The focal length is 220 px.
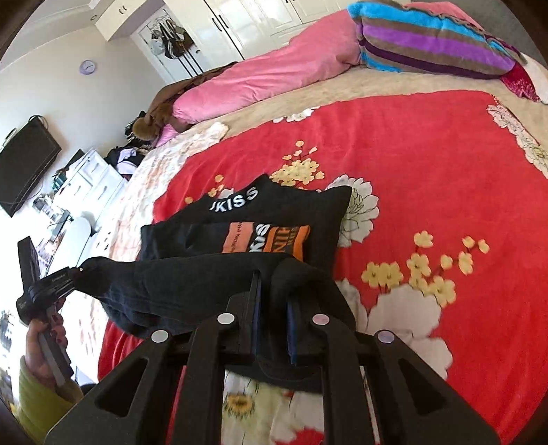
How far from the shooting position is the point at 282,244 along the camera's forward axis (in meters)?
0.243

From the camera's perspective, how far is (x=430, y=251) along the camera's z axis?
0.176 meters

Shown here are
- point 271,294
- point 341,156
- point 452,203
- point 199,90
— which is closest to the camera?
point 271,294

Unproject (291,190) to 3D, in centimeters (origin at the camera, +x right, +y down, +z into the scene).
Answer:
(2.5, -4.6, 30.8)

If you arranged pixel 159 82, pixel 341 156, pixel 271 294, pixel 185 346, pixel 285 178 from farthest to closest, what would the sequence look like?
pixel 159 82 → pixel 285 178 → pixel 341 156 → pixel 271 294 → pixel 185 346

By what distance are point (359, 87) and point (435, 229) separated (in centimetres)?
48.5

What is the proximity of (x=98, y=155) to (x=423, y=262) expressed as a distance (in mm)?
2058

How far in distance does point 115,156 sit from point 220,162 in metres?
1.696

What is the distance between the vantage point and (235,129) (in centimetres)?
63.2

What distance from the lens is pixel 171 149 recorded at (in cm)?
84.6

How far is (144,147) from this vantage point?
175.5 cm

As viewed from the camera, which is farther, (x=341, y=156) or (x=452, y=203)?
(x=341, y=156)

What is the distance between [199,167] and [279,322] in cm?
46.1

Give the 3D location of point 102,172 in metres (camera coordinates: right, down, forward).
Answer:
(-1.415, -0.415, 1.310)

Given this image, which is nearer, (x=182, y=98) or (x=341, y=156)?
(x=341, y=156)

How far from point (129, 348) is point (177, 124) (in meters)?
1.025

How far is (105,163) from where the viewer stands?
1.340 metres

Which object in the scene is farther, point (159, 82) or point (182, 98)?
point (159, 82)

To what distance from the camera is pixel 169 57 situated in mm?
2147

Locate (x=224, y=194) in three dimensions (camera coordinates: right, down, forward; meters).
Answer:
(-0.094, -0.053, 0.401)

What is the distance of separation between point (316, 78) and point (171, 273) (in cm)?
72.9

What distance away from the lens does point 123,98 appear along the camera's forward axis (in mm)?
1818

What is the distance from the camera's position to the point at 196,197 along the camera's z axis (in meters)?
0.433
